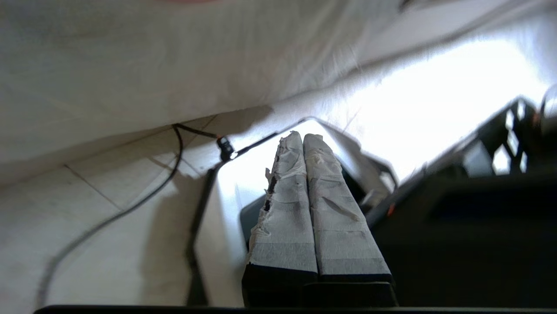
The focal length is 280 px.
lens-to-point [145, 48] distance: 27.4 cm
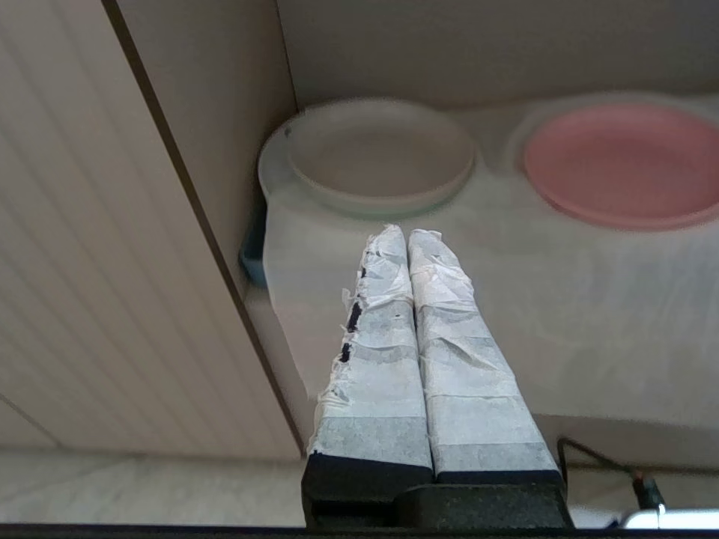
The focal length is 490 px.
lens-to-point [469, 115] distance: 58.9 cm
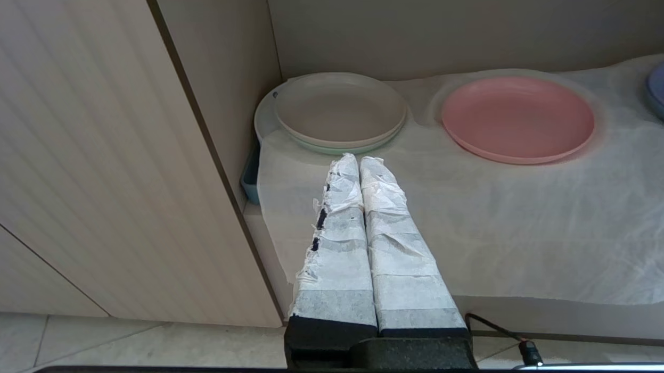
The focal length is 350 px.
lens-to-point [88, 191] distance: 43.5 cm
